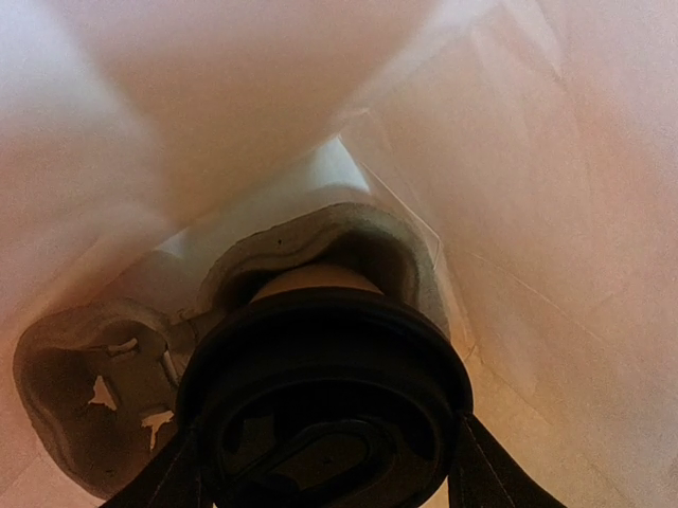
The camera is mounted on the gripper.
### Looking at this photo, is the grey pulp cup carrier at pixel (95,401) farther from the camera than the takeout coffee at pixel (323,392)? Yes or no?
yes

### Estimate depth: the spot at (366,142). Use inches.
7.2 inches

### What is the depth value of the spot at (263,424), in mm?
84 millimetres

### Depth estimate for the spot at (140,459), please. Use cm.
16.0 centimetres

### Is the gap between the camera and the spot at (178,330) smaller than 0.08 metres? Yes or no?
no

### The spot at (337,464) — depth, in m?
0.087 metres

